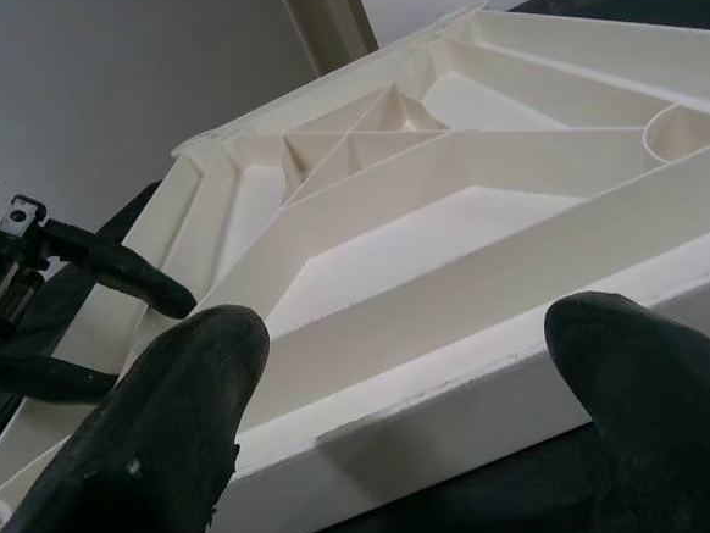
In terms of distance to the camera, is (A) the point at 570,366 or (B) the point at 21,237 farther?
(B) the point at 21,237

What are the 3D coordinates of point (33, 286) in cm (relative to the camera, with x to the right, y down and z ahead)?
(-14.0, 0.9, 21.7)

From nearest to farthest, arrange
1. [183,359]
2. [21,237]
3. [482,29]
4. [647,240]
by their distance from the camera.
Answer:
1. [183,359]
2. [647,240]
3. [21,237]
4. [482,29]

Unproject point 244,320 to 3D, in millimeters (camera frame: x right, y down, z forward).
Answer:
(-21, 10, 94)

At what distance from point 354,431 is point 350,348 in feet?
0.081

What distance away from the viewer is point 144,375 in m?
0.068

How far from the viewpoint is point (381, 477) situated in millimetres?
140

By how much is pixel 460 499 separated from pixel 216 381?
96 mm

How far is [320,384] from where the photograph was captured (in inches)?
5.75

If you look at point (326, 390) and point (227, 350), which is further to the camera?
point (326, 390)

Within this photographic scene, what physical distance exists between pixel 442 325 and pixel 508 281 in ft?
0.072

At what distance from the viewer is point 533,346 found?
0.122m

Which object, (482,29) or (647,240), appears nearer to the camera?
(647,240)

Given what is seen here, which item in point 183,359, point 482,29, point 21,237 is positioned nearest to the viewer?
point 183,359

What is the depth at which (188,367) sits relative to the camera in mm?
71

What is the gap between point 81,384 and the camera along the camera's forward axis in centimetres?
19.7

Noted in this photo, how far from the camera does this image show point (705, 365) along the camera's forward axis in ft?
0.213

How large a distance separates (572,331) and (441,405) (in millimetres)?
46

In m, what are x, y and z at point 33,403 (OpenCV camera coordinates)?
(-0.129, 0.055, 0.199)

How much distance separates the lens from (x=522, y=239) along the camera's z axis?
5.28 inches

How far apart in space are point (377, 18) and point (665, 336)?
0.595m

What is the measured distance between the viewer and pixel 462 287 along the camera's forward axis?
137mm

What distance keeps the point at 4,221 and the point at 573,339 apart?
0.718 feet
